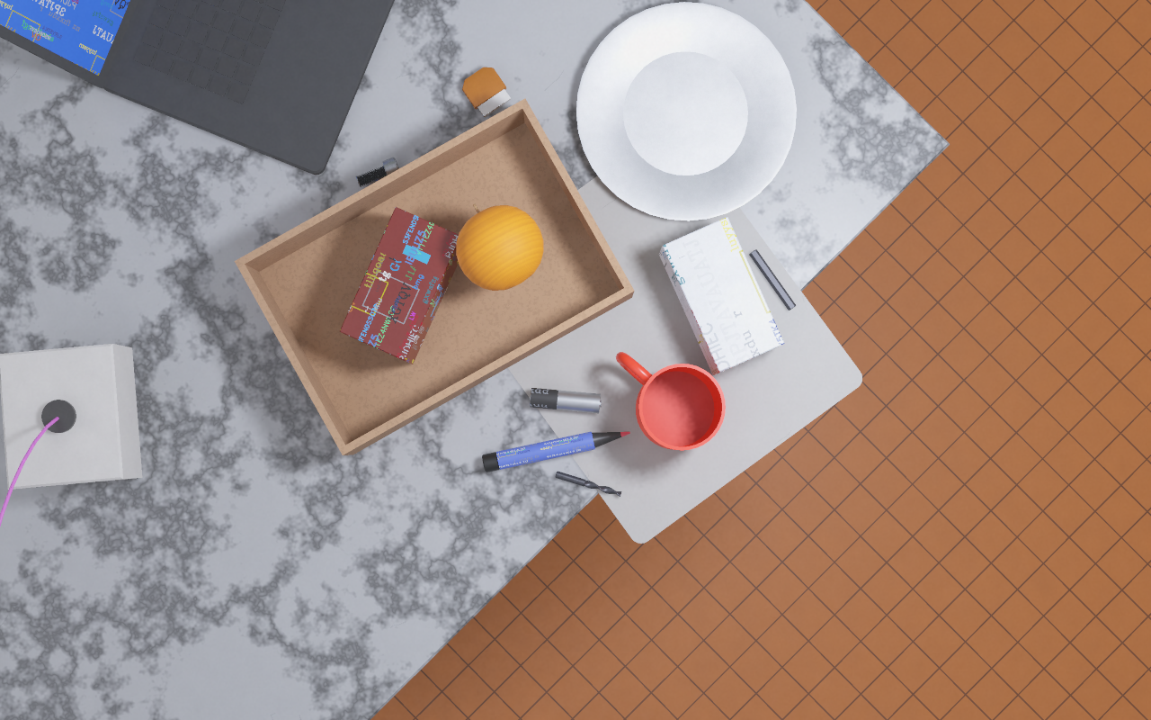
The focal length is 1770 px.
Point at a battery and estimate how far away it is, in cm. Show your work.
Pixel: (565, 400)
Edges: (531, 397), (601, 403)
Size in the image = √((601 − 531)² + (403 − 397)²) = 70 px
Actual size ≈ 6.5 cm
Depth = focal length × actual size ÷ size in the image = 1770 × 6.5 ÷ 70 = 164.4 cm
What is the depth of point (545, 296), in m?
1.658
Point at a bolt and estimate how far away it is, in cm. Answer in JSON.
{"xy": [379, 172], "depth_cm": 165.5}
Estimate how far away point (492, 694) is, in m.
2.581
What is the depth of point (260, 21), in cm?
166.2
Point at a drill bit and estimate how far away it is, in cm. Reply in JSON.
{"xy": [585, 483], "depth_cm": 164.8}
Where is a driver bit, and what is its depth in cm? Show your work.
Pixel: (772, 280)
Edges: (753, 252), (792, 308)
Size in the image = √((792 − 753)² + (308 − 252)²) = 68 px
Actual size ≈ 6.4 cm
Depth = focal length × actual size ÷ size in the image = 1770 × 6.4 ÷ 68 = 166.6 cm
